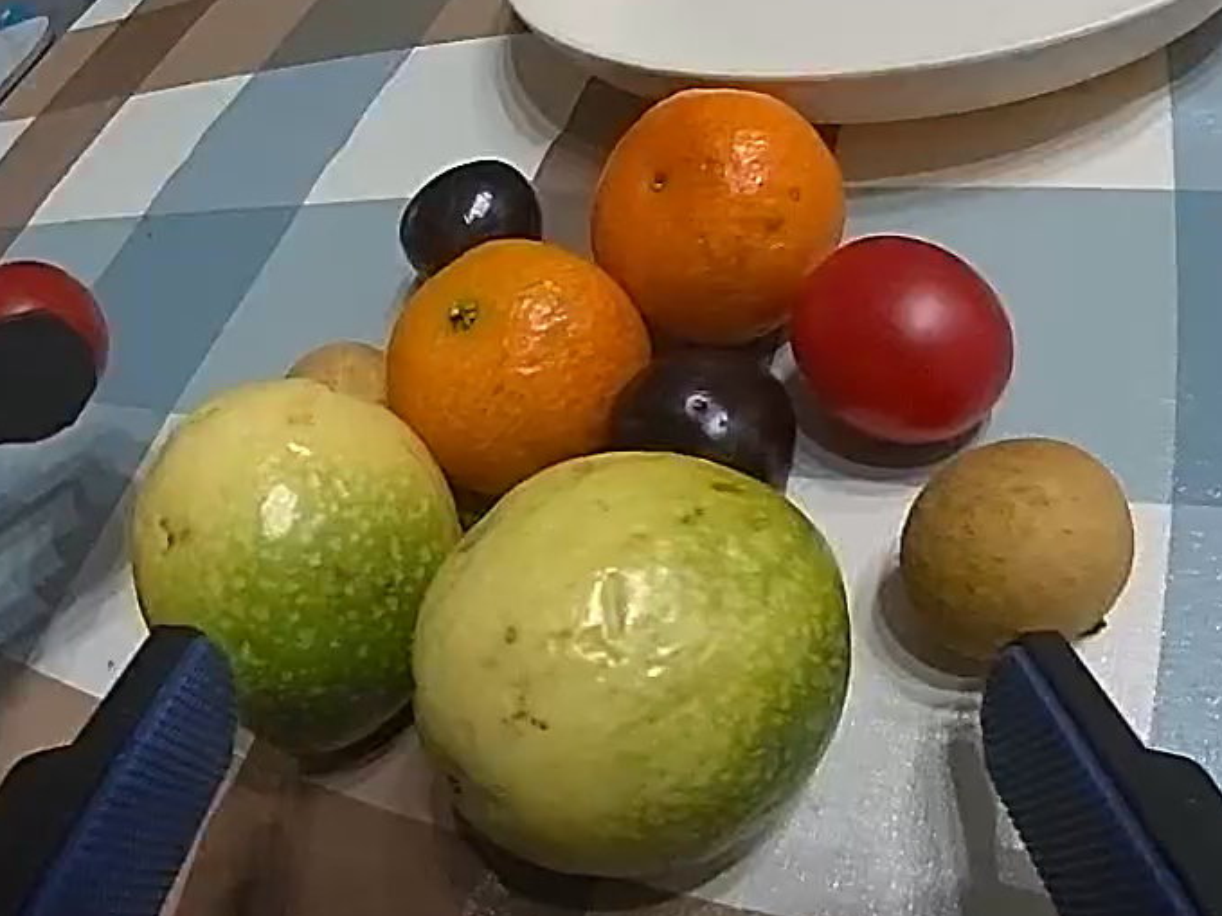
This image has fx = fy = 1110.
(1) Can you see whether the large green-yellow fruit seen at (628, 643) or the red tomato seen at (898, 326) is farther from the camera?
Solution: the red tomato
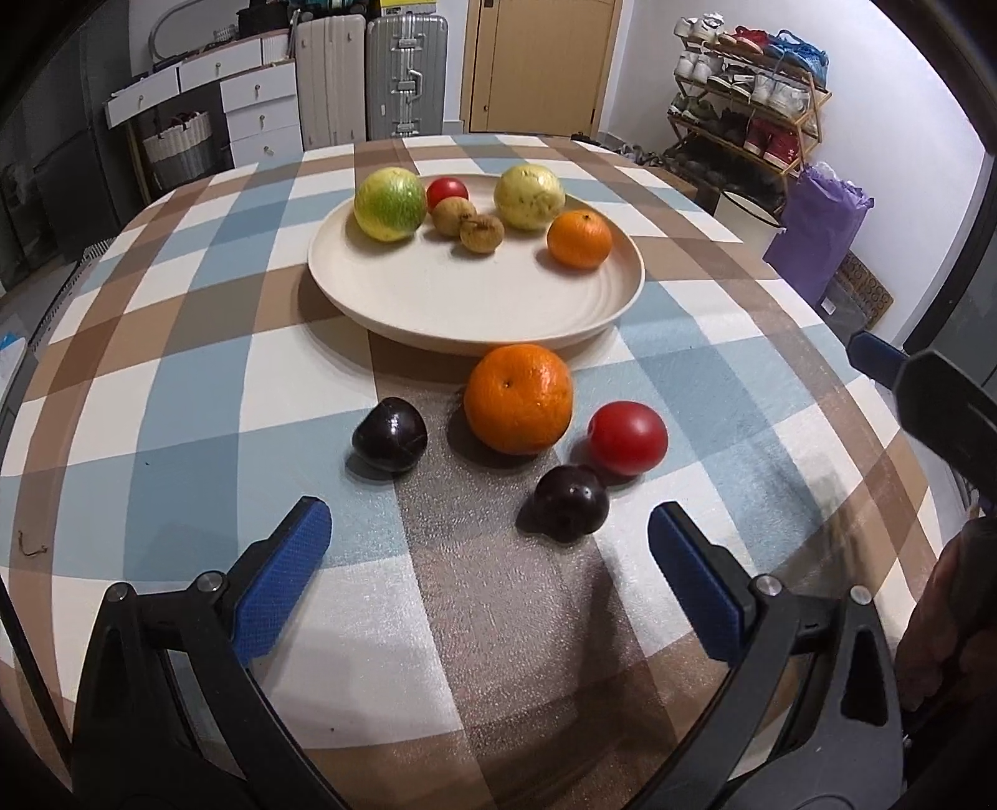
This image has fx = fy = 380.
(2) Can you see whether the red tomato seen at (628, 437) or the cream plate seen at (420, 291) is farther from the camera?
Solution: the cream plate
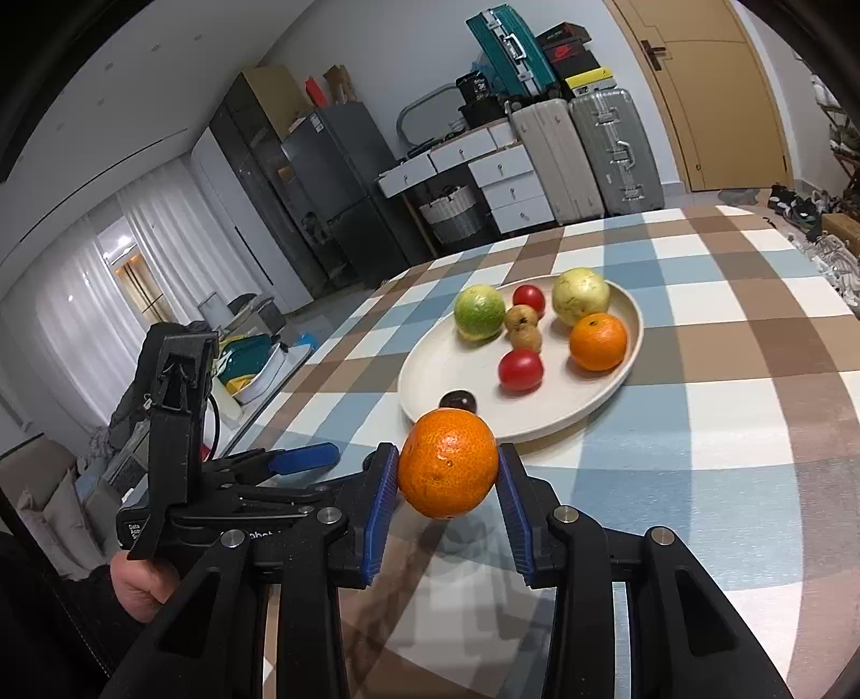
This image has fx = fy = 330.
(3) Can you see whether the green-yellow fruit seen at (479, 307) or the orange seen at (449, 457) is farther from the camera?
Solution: the green-yellow fruit
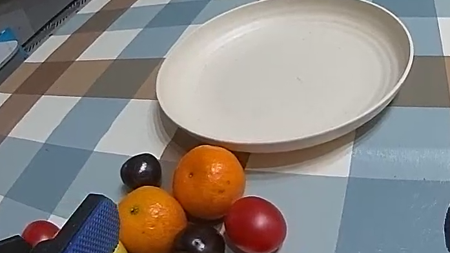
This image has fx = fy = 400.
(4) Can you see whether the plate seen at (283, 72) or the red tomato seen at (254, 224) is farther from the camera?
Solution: the plate
